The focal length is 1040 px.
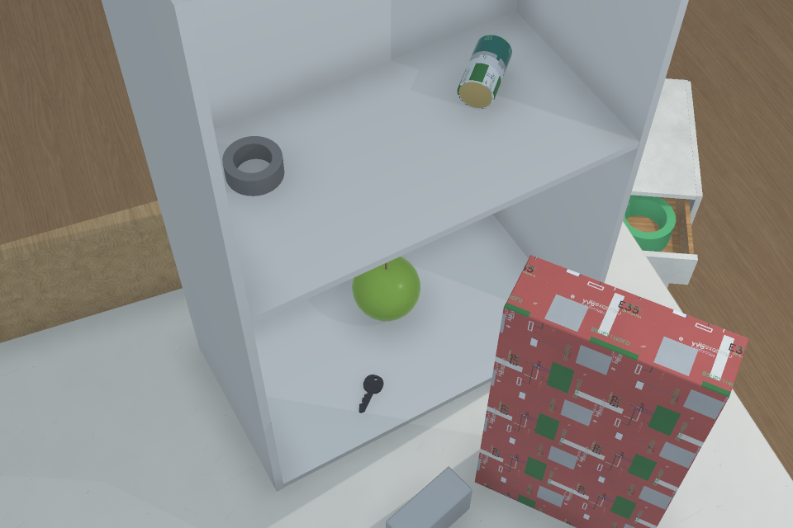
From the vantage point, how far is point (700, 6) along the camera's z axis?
2843mm

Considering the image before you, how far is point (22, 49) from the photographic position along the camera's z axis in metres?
2.723

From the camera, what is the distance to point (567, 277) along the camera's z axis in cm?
79.6

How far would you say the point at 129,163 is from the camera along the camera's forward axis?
2.494 metres

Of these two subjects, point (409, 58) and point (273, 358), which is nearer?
point (409, 58)

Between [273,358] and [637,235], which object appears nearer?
[273,358]

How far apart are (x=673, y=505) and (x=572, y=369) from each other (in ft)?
1.006

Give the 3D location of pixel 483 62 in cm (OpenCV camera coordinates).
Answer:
(7.5, -17.4, 89.8)

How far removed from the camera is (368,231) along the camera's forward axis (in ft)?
2.726

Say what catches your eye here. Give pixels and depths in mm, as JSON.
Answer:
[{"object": "box", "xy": [600, 399], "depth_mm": 817}, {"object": "key", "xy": [370, 390], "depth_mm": 1085}]

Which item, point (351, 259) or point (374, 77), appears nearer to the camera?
point (351, 259)

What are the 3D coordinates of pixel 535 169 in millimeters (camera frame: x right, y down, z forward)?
(116, -79, 870)

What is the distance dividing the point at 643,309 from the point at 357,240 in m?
0.228

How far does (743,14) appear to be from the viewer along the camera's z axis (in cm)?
282.5

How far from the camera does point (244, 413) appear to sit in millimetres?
1000

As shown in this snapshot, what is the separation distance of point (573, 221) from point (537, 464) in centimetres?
25.6

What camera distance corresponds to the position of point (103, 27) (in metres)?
2.774

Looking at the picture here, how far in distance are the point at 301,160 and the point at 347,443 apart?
0.325m
